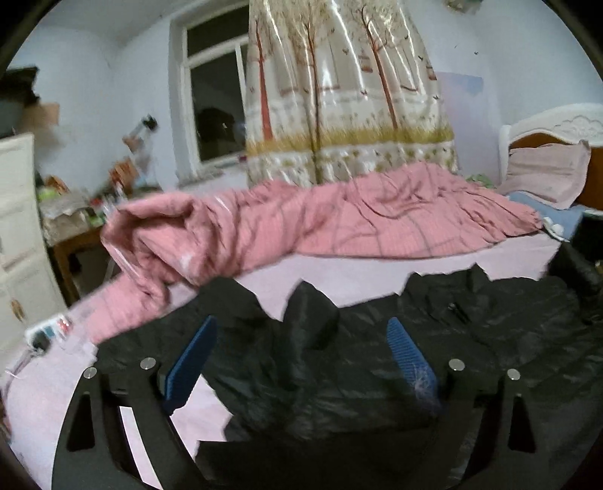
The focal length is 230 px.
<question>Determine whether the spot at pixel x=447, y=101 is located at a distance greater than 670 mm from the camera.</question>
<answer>yep</answer>
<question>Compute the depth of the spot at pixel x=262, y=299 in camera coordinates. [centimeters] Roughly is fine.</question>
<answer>I'd say 45 cm.</answer>
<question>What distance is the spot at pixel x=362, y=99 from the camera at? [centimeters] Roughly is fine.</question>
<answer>Approximately 95 cm.</answer>
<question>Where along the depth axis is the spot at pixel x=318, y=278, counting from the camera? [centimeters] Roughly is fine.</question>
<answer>The depth is 50 cm.</answer>
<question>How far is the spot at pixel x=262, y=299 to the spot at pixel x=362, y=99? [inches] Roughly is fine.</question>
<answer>They're about 42 in apart.</answer>
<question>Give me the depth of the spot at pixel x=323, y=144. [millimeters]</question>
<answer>It's about 1120 mm away.</answer>
